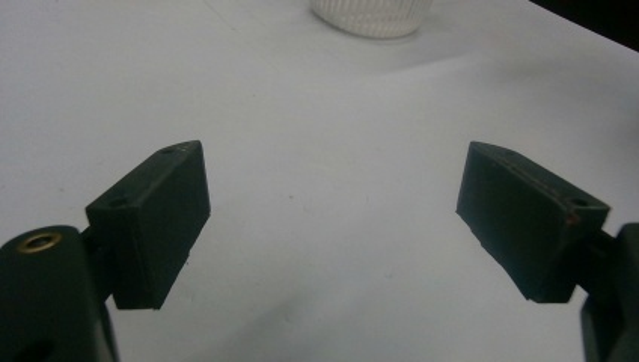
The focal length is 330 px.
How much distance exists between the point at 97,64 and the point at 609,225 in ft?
1.16

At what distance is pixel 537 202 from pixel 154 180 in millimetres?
88

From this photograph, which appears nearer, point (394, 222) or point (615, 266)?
point (615, 266)

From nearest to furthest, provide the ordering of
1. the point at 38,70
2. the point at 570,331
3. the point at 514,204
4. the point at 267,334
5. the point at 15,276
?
the point at 15,276 → the point at 514,204 → the point at 267,334 → the point at 570,331 → the point at 38,70

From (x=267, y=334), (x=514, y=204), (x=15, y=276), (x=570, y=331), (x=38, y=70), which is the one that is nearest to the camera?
(x=15, y=276)

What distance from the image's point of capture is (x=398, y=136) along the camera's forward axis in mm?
228

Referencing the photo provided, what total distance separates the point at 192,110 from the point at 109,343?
173 millimetres

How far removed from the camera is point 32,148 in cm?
16.0

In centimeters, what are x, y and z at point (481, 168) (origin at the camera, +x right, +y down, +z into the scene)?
(4.6, -0.4, 9.2)

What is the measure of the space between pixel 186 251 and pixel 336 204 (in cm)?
10.1

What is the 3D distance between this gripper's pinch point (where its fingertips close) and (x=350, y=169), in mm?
90

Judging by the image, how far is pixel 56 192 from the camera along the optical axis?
0.15m

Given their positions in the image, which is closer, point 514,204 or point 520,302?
point 514,204

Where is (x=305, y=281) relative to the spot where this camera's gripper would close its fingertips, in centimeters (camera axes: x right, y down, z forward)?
(-1.1, 4.9, 3.7)

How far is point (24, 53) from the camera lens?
0.20 meters

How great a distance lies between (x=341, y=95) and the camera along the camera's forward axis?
24.6 cm

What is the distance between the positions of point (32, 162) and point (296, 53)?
0.19 meters

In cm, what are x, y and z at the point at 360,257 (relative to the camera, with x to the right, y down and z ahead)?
(2.0, 3.7, 15.9)

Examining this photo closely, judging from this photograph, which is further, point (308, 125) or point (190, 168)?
point (308, 125)

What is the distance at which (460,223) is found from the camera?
0.19 meters

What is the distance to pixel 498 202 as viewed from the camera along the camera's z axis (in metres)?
0.09

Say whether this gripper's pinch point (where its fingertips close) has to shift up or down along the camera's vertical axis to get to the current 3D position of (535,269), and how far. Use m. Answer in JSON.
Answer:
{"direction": "down", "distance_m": 0.025}

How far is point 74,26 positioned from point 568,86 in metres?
0.46

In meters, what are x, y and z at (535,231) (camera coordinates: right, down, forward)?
(0.049, 0.011, 0.074)

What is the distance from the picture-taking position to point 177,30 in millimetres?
258

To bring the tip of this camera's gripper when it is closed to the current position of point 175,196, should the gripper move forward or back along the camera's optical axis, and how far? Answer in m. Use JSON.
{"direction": "back", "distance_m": 0.027}

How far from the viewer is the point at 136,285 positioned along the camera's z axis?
71mm
